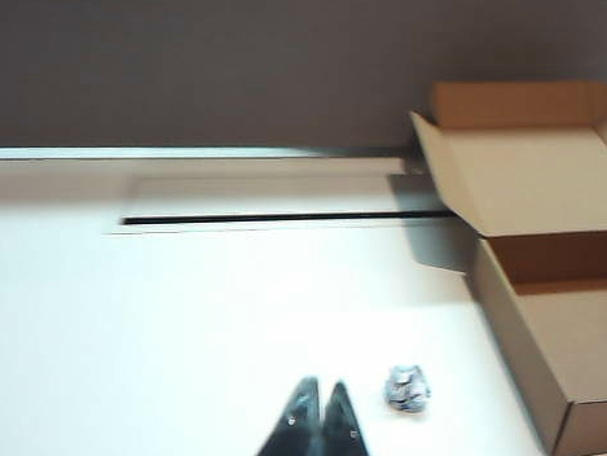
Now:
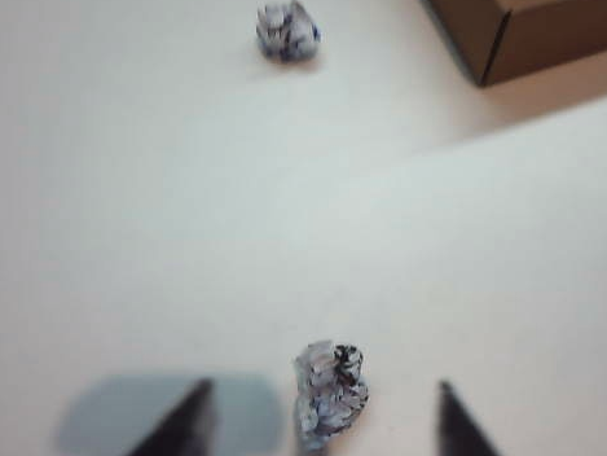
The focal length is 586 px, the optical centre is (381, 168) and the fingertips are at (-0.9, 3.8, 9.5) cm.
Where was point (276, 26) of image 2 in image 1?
[401, 382]
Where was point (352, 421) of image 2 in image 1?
out of view
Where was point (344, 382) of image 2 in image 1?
out of view
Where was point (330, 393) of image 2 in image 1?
out of view
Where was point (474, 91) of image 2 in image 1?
out of view
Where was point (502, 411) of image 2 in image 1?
out of view
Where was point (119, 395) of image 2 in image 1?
out of view
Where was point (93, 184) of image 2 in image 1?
out of view
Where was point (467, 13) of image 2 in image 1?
[542, 396]
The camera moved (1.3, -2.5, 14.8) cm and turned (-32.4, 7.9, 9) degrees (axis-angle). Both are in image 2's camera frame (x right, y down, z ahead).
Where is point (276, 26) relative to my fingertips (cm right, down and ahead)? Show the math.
In image 1: (401, 382)
Lens distortion: small
Without the rotation = (401, 382) rotated by (32.4, -7.9, -9) degrees = (325, 42)
Disparity in x = 325 - 276 = 49 px
Pixels from centre = 325 - 381 = -56 px
Depth = (focal length · move right - pixels from centre · move ahead) / disparity = (586 · 1.3 - (-56) · 14.8) / 49 = (761.8 - (-828.8)) / 49 = 1590.6 / 49 = 32.5 cm
Right of the camera = (x - centre x) · depth / focal length = (276 - 381) · 32.5 / 586 = -5.8 cm
Down from the camera = (y - centre y) · depth / focal length = (26 - 168) · 32.5 / 586 = -7.9 cm
From the fingertips = (right, down, depth) - fingertips = (-5.8, -7.9, 32.5) - (-0.9, 3.8, 9.5) = (-4.9, -11.7, 23.0) cm
Would the fingertips close on that exact spot? no
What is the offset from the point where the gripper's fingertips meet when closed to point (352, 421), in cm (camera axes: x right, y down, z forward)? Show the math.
In image 1: out of view, so can't triangulate
Depth ≈ 24.3 cm
Right of the camera = (x - centre x) · depth / focal length = (352 - 381) · 24.3 / 586 = -1.2 cm
Down from the camera = (y - centre y) · depth / focal length = (421 - 168) · 24.3 / 586 = 10.5 cm
From the fingertips = (right, down, depth) - fingertips = (-1.2, 10.5, 24.3) - (-0.9, 3.8, 9.5) = (-0.3, 6.7, 14.8) cm
Would the fingertips close on that exact spot? no
